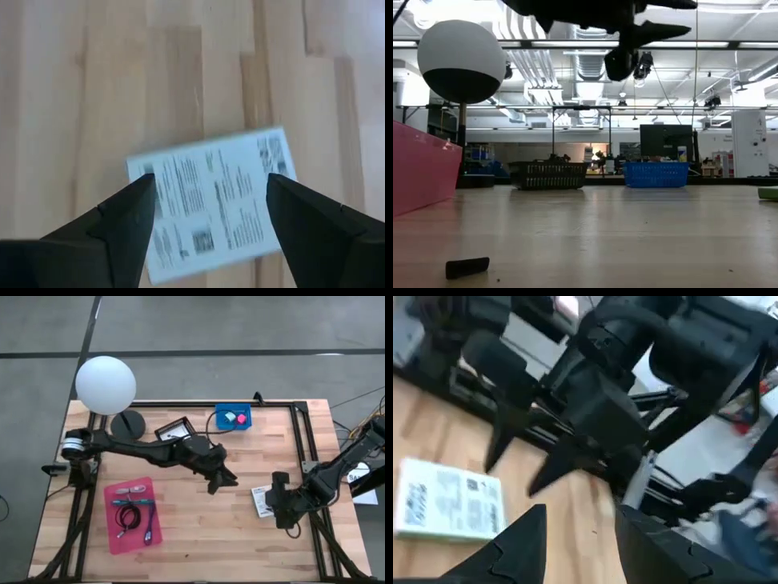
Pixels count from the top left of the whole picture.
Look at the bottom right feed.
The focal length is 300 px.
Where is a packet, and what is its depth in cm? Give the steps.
Pixel: (446, 503)
Edge pixels: (396, 495), (504, 509)
Apparent size = sqrt((504 - 396)**2 + (509 - 495)**2) = 109 px
Actual size ~ 11.7 cm
Distance = focal length * actual size / apparent size = 300 * 11.7 / 109 = 32.2 cm
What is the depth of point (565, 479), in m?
0.49
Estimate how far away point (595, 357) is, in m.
0.23
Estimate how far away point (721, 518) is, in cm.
211.0
